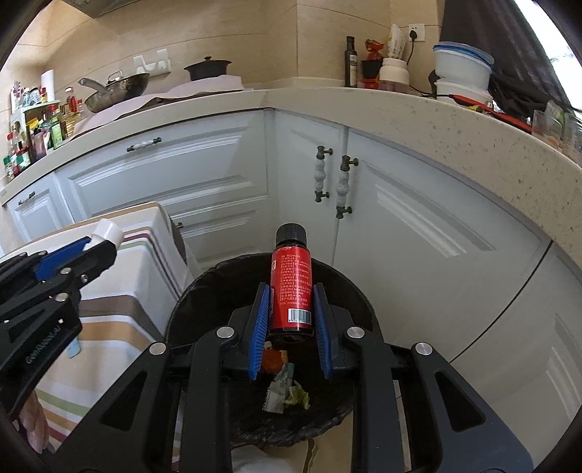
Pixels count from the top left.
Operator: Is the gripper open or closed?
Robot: Closed on a red bottle
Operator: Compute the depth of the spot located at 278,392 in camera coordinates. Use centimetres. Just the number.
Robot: 30.8
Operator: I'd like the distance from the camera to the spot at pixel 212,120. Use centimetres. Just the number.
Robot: 59.2
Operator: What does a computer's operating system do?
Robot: It manages the hardware and lets other programs run.
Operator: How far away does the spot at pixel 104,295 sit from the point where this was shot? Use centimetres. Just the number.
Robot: 19.1
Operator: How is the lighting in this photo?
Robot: The scene is well lit, with bright light coming in at the upper right.
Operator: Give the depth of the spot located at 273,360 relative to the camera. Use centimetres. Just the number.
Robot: 34.3
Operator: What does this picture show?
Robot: A black gripper holds a red bottle with a black cap above a round dark bin in a kitchen with white cabinets and a speckled countertop.
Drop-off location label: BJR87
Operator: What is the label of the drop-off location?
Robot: BJR87
